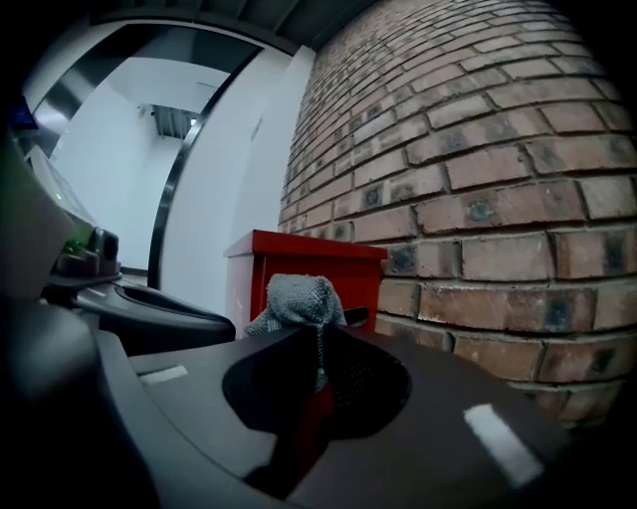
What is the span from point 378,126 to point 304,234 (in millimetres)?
344

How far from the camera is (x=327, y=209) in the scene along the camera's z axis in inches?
14.85

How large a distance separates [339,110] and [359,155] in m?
0.260

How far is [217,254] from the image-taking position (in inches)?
22.69

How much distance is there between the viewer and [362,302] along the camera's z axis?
19.9cm

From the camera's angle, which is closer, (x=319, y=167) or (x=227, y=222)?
(x=319, y=167)

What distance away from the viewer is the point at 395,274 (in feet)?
0.725

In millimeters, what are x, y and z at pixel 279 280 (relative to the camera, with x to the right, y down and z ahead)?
(-32, 23, 109)

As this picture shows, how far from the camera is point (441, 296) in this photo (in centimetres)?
16.3

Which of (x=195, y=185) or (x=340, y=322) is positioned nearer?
(x=340, y=322)

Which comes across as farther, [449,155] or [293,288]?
[449,155]

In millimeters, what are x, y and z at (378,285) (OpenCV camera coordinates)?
(90, 56, 225)

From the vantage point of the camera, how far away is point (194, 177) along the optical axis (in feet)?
1.731

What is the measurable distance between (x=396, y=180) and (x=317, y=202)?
0.774 feet

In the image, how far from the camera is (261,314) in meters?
0.110

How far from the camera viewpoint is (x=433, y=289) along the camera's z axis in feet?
0.567

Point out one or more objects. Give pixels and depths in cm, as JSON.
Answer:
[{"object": "cloth", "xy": [296, 298], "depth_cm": 9.9}]

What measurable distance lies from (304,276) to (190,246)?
682 mm
